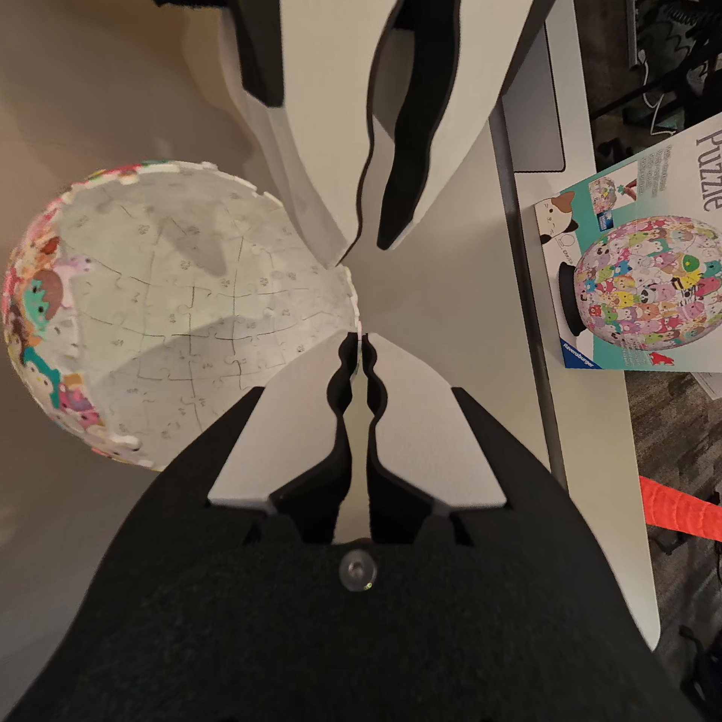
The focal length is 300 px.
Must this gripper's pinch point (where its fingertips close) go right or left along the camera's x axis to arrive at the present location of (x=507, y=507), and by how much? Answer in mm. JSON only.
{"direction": "right", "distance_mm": 31}

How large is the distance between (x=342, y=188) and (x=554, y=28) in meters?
0.484

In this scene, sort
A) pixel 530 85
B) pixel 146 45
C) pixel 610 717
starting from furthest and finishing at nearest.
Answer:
pixel 530 85
pixel 146 45
pixel 610 717

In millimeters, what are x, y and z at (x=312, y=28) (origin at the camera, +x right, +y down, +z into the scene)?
(-9, -61, 56)

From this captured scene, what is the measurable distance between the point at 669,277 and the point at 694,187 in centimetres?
6.7

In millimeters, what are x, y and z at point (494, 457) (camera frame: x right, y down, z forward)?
(32, 23, 73)

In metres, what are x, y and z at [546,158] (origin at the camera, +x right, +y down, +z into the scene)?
(0.211, -0.230, 0.344)

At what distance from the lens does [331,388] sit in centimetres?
9.4

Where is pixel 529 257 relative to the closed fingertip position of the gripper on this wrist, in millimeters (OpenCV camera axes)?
(185, -103, 190)

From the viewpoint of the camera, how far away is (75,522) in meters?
0.170

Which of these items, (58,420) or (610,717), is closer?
(610,717)

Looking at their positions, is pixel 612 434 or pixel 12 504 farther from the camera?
pixel 612 434

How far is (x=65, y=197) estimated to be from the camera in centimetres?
8.6

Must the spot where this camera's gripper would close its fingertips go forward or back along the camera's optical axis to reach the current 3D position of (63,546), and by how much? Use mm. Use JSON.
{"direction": "forward", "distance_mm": 26}

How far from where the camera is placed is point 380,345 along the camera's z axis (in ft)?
0.377

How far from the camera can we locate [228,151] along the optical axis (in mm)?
204

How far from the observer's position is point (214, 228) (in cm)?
13.5

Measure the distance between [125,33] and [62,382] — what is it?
228 mm

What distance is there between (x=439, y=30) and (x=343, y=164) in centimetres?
3.9

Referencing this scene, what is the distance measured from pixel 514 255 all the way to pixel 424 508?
13.06 inches

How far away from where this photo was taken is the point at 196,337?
0.536ft

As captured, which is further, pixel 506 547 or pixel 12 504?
pixel 12 504

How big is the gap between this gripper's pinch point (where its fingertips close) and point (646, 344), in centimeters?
30.5

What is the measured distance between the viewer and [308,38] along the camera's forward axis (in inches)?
2.22

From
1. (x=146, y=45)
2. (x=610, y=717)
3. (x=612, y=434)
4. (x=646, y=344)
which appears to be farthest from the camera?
(x=612, y=434)

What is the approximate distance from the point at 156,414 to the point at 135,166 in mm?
87

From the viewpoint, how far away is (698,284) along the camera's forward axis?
24.4 cm
